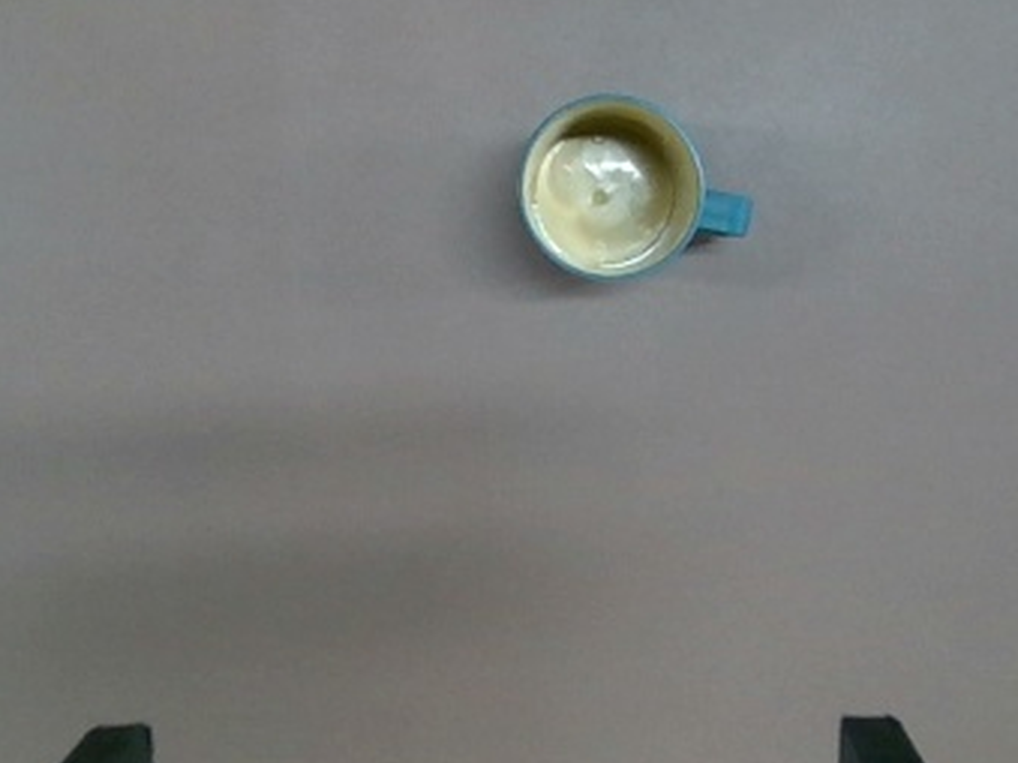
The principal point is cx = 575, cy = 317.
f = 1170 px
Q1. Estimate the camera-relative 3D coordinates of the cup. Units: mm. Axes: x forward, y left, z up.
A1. (581, -21, 62)

